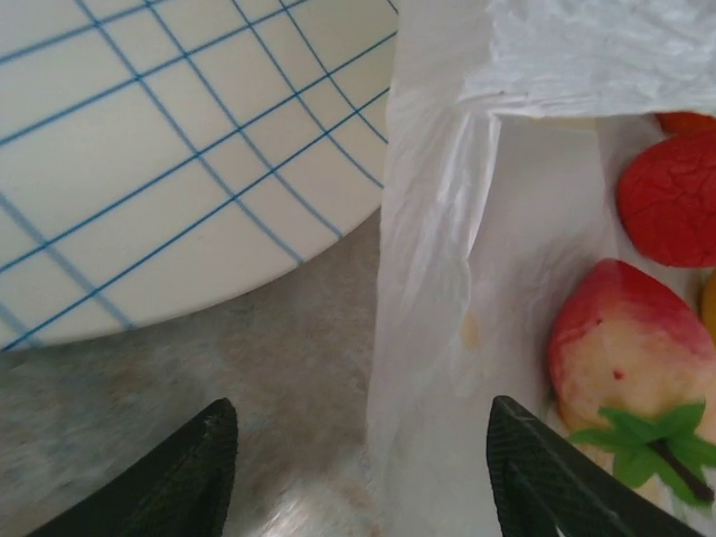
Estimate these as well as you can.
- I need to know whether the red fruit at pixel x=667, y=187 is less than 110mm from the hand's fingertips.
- no
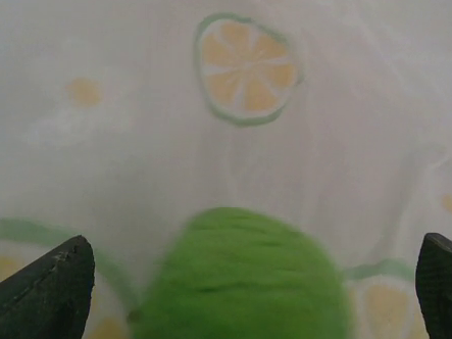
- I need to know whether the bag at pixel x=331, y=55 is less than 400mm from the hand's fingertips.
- yes
